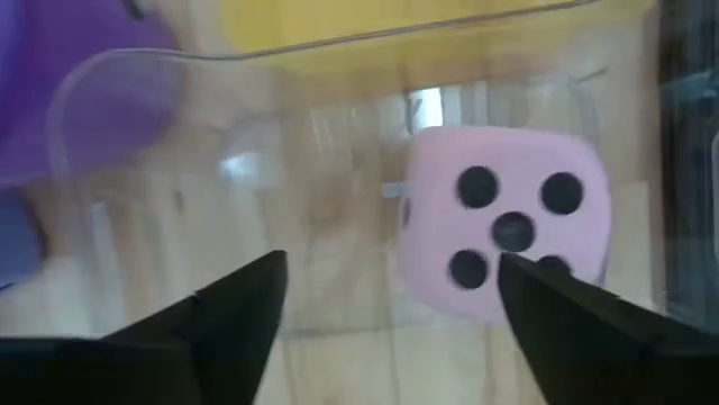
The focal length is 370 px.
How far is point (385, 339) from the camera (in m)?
0.239
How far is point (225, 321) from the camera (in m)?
0.069
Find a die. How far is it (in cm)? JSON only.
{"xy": [508, 186], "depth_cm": 13.6}
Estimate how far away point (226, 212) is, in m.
0.235
